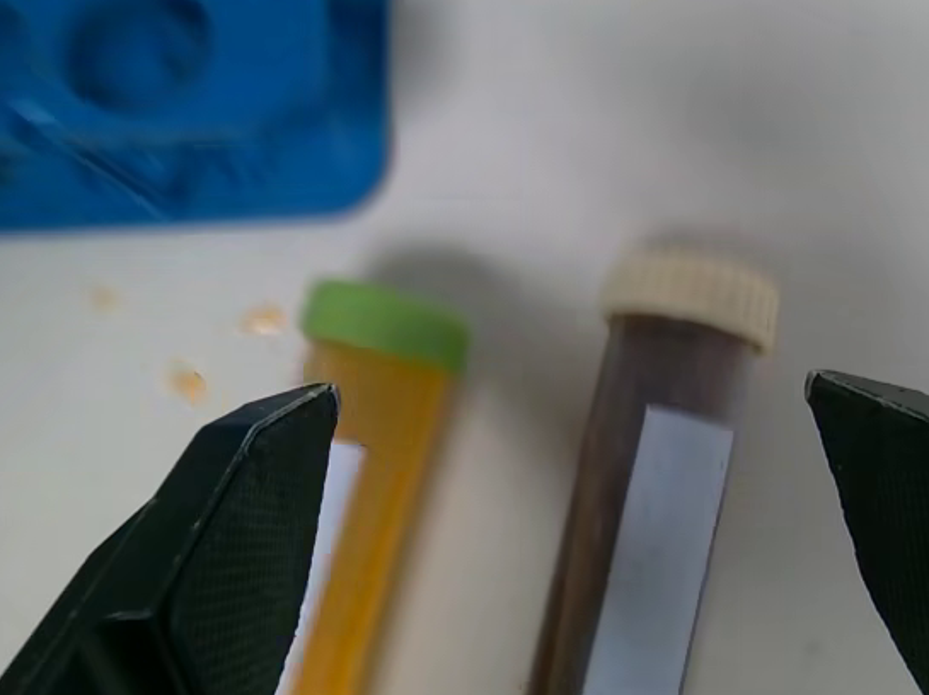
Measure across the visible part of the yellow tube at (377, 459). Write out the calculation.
True size ≈ 7.6 cm
Opposite edges: (364, 688), (387, 290)
Size in pixels = √((387 − 364)² + (688 − 290)²) = 399 px
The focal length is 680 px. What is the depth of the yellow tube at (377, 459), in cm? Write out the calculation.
Depth = focal length × true size / size in pixels = 680 × 7.6 / 399 = 13.0 cm
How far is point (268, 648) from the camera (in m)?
0.073
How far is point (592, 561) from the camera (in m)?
0.115
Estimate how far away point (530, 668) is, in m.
0.131
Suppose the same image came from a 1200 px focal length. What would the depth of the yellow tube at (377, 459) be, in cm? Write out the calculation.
Depth = focal length × true size / size in pixels = 1200 × 7.6 / 399 = 22.9 cm
